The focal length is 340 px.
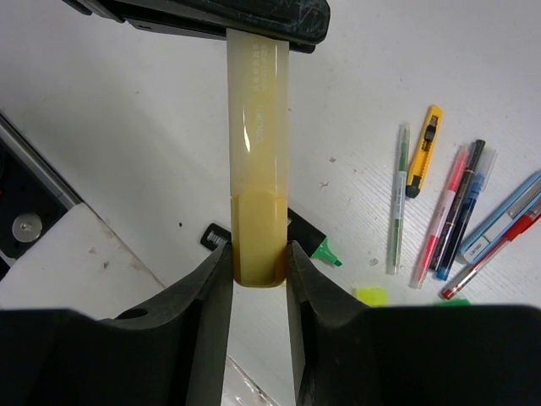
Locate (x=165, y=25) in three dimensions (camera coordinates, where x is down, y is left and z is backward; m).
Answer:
(-0.069, 0.041, -0.128)

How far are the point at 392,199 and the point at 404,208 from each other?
1.5cm

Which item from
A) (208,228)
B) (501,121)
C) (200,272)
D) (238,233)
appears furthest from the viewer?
(501,121)

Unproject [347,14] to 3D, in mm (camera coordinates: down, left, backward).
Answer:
(-210, -83, -365)

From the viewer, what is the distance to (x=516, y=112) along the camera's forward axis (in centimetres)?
34.4

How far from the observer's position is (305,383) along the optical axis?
2.59 inches

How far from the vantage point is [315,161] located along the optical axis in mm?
340

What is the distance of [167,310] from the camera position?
0.075 meters

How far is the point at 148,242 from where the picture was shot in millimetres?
331

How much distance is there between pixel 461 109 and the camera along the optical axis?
34.5 cm

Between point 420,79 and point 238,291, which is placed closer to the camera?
point 238,291

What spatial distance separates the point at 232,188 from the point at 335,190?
21.6 cm

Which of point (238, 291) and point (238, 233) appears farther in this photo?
point (238, 291)

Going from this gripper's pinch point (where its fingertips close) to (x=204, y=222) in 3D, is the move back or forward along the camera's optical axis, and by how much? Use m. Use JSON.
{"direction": "forward", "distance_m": 0.184}

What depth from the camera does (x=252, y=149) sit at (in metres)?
0.130

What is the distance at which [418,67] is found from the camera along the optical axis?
35.3 centimetres

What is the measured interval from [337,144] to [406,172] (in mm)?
73

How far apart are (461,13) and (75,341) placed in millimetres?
458

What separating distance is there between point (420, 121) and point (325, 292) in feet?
1.022

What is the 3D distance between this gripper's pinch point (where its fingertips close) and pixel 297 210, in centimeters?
18.7

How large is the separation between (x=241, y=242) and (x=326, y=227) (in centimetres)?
20.6

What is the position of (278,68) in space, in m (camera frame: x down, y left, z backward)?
(-0.051, -0.002, -0.125)

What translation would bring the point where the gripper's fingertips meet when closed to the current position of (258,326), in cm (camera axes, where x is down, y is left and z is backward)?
(9.6, 0.8, -16.7)

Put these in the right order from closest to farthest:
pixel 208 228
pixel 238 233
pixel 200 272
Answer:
pixel 200 272 < pixel 238 233 < pixel 208 228

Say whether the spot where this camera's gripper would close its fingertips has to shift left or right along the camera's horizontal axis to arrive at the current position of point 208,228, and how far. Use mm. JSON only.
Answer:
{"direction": "left", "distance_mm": 56}

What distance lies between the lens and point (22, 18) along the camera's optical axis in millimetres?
373

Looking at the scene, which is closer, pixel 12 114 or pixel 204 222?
pixel 204 222
